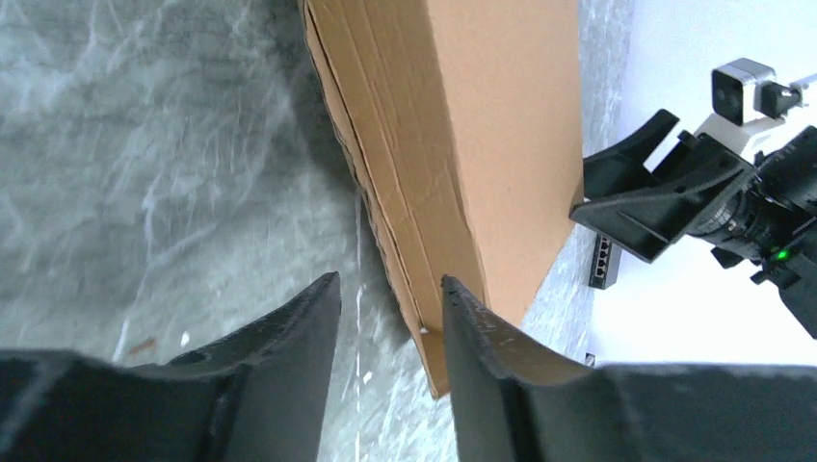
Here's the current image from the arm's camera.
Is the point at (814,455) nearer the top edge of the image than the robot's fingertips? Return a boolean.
False
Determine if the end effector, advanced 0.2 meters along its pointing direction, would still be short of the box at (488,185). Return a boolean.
False
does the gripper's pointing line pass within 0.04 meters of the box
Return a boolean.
False
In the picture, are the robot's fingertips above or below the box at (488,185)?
Below
